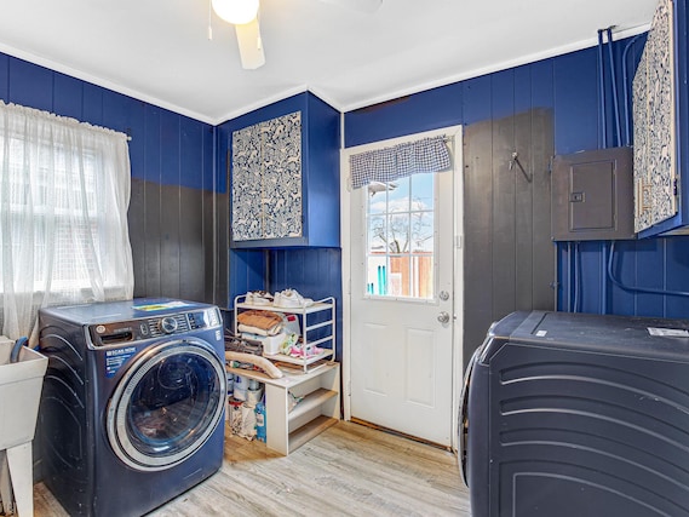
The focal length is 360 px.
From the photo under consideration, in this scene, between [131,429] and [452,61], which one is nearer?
[131,429]

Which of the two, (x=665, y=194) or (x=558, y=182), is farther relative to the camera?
(x=558, y=182)

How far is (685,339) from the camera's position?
1182 millimetres

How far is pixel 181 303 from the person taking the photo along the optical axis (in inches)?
84.5

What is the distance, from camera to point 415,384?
7.95 ft

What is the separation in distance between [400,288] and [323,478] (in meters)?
1.24

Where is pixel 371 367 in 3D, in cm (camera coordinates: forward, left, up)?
(261, -19, -80)

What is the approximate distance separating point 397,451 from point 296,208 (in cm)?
172

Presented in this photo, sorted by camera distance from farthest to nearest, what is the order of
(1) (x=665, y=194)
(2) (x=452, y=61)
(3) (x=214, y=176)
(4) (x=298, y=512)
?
(3) (x=214, y=176) > (2) (x=452, y=61) > (4) (x=298, y=512) > (1) (x=665, y=194)

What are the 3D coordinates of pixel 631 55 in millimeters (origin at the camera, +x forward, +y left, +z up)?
(1796, -1440, 1022)

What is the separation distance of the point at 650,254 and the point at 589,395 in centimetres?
104

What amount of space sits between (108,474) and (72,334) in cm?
64

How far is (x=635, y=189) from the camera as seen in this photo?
5.37 ft

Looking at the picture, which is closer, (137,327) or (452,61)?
(137,327)

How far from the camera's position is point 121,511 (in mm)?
1628

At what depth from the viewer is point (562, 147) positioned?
6.39 feet

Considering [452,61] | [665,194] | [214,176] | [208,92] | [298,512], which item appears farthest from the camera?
[214,176]

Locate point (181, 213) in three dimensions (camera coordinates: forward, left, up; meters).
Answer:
(2.75, 1.26, 0.35)

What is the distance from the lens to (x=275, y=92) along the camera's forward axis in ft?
8.19

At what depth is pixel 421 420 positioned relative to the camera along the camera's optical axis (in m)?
2.40

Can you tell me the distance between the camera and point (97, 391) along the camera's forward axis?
1.54 metres

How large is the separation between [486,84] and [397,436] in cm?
237

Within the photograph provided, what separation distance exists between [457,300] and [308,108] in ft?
5.28
